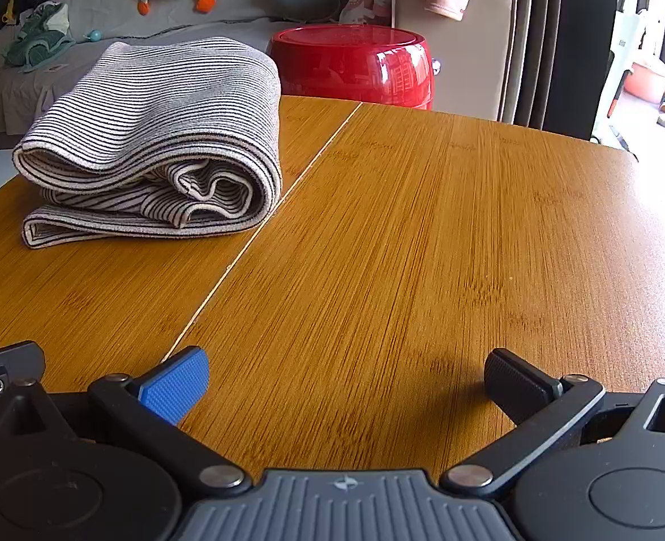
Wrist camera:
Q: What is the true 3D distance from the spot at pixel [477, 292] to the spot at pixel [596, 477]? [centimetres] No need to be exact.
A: 14 cm.
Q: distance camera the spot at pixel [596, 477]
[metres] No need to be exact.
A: 0.05 m.
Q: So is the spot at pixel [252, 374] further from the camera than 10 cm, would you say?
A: Yes.
